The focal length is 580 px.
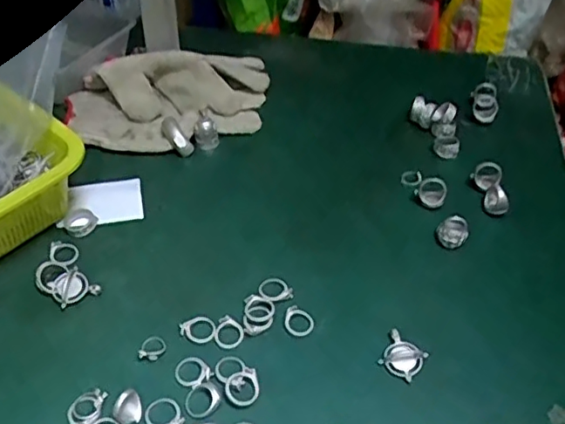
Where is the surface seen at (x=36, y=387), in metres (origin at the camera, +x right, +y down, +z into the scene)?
(-0.168, 0.120, 0.394)

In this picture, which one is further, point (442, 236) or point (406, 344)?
point (442, 236)

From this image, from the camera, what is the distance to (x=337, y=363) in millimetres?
412

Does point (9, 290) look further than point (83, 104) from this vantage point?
No

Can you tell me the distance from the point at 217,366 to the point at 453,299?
7.77 inches

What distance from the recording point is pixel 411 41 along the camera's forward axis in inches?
69.14

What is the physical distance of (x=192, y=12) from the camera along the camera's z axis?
201.4cm

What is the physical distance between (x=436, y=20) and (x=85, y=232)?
1574 mm

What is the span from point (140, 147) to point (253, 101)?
137 mm

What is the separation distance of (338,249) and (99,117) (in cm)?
29.0

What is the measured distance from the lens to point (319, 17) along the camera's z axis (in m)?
1.659

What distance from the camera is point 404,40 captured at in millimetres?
1702

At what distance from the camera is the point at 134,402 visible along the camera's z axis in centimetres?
37.9

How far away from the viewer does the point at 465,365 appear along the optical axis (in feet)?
1.372

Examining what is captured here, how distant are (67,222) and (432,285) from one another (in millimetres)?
314

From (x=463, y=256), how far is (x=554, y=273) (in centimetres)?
7.7

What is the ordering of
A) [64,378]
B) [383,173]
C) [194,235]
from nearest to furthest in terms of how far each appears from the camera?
[64,378]
[194,235]
[383,173]

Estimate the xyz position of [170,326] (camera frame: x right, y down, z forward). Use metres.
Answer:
(-0.083, 0.085, 0.429)

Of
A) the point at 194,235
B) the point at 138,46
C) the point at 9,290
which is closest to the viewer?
the point at 9,290

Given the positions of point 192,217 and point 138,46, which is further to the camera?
point 138,46

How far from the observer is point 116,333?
0.426 meters

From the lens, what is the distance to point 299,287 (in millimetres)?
458

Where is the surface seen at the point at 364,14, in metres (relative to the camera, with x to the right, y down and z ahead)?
(0.223, -0.540, 1.582)
